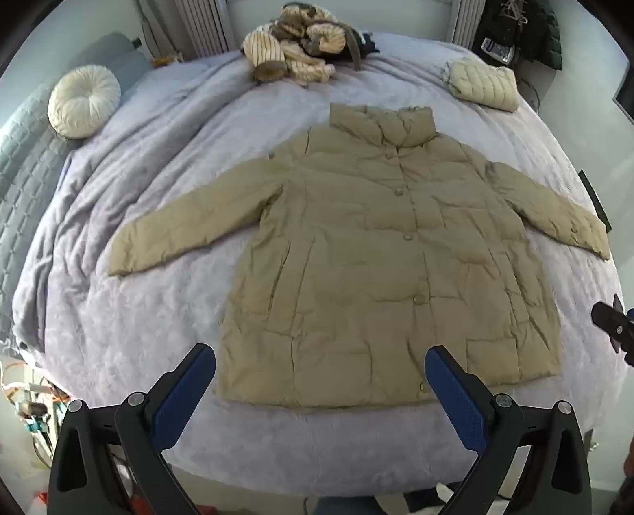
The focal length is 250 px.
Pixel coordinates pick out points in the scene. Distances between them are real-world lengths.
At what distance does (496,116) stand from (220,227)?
0.894 m

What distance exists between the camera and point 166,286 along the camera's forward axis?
40.9cm

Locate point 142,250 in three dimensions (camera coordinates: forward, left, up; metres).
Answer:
(0.425, 0.360, 0.021)

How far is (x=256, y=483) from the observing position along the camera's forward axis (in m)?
0.237

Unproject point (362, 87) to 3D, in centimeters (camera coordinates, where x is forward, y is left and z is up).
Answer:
(64.9, -14.3, 54.1)

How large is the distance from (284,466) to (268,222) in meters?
0.378

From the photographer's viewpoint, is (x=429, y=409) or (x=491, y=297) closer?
(x=429, y=409)

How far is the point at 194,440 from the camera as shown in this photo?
269 millimetres

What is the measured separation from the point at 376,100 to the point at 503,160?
15.37 inches

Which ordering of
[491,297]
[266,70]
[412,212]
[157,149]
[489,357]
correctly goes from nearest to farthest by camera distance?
[489,357] → [491,297] → [412,212] → [157,149] → [266,70]

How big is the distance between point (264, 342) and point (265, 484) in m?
0.218

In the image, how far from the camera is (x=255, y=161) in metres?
0.489

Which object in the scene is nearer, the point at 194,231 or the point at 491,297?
the point at 491,297

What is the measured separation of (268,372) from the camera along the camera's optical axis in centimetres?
29.5

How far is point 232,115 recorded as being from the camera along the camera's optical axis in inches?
25.04

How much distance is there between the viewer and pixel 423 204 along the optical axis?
409mm

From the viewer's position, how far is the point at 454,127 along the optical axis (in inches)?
21.38

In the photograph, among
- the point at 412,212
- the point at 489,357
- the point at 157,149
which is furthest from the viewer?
the point at 157,149

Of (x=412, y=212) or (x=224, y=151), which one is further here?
(x=224, y=151)

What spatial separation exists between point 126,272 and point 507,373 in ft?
2.298

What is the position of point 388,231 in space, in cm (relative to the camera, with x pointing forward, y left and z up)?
(38.5, -11.3, 4.3)

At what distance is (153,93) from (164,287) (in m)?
0.956

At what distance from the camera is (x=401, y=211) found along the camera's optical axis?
403 mm
